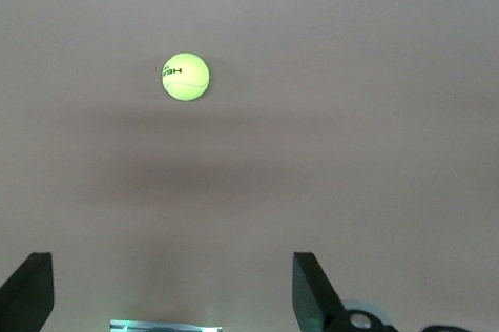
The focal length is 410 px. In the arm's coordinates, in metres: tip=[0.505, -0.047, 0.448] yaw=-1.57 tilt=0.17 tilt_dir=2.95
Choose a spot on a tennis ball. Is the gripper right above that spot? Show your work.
Tennis ball: pixel (186, 75)
Going straight down, the gripper lands at: (201, 77)
Offset right in the image ≈ -0.020 m
Offset up in the image ≈ 0.005 m
Image right, in the arm's axes = (cos(yaw), sin(yaw)) = (cos(-1.57), sin(-1.57)) = (0.001, -1.000)
Image up, in the arm's axes = (-sin(yaw), cos(yaw)) = (1.000, 0.001)
Move = offset right × image right + offset up × image up = -0.020 × (0.001, -1.000) + 0.005 × (1.000, 0.001) = (0.005, 0.020) m
Goal = tip + move = (0.505, -0.047) + (0.005, 0.020) = (0.510, -0.027) m
Length of the move = √(0.005² + 0.020²) = 0.021 m
Lined up (within 0.02 m)? 0.021 ≥ 0.02, so no
